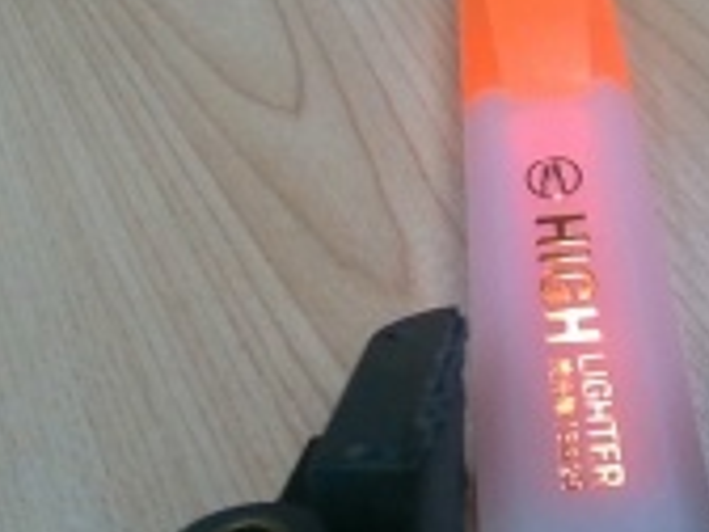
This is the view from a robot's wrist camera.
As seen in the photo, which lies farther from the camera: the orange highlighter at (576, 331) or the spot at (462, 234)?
Probably the spot at (462, 234).
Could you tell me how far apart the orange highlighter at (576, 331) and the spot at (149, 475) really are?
Approximately 56 mm.
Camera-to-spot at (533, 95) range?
125 mm from the camera.
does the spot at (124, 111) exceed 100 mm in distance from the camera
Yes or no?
yes
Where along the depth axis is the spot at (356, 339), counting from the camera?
Approximately 125 mm.
